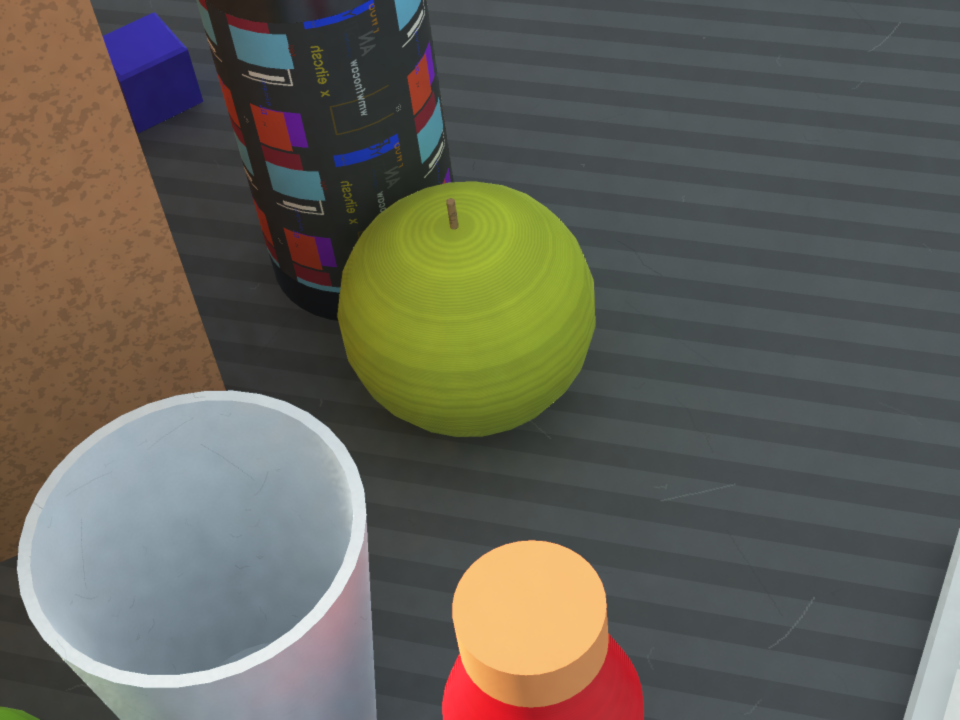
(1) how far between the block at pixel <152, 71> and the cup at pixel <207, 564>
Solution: The real-world distance between the block at pixel <152, 71> and the cup at pixel <207, 564> is approximately 9.2 inches.
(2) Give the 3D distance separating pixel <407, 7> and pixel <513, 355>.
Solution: Measured point to point, pixel <407, 7> and pixel <513, 355> are 4.1 inches apart.
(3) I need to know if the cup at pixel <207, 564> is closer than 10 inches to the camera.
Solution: No
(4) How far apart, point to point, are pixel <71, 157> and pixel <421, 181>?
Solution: Going straight from pixel <71, 157> to pixel <421, 181> covers 5.4 inches.
